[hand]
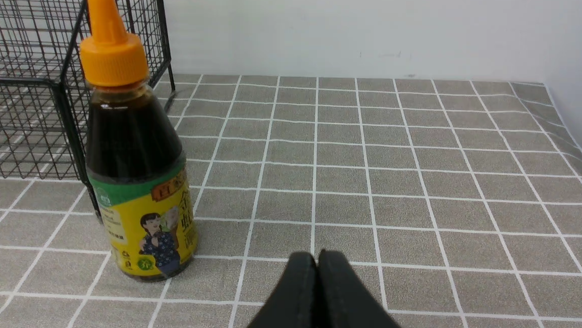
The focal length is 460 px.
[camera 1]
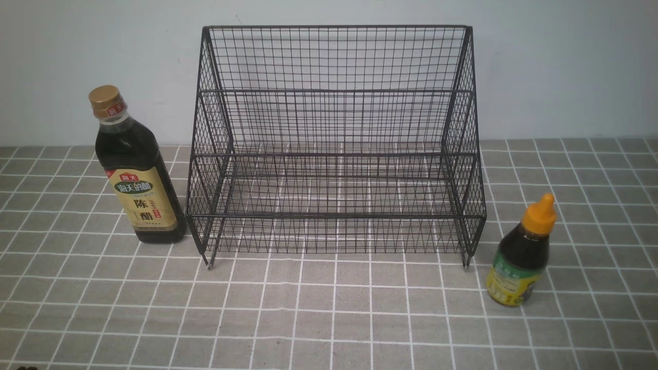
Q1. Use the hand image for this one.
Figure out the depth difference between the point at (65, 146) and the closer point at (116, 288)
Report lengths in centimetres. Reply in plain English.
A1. The depth of the point at (65, 146) exceeds that of the point at (116, 288) by 14.1cm.

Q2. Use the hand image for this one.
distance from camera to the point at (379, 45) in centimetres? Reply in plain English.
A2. Along the camera's viewing axis, the point at (379, 45) is 55.5cm out.

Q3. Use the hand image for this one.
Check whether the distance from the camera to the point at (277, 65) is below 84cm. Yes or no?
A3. yes

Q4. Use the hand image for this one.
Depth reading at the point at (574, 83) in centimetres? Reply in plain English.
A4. Seen from the camera, the point at (574, 83) lies at a depth of 57.7cm.

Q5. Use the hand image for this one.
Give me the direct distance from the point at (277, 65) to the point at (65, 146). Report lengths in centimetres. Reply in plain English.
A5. Straight-line distance, the point at (277, 65) to the point at (65, 146): 26.0cm.

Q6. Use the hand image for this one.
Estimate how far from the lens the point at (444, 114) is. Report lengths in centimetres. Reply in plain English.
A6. The point at (444, 114) sits 51.2cm from the camera.

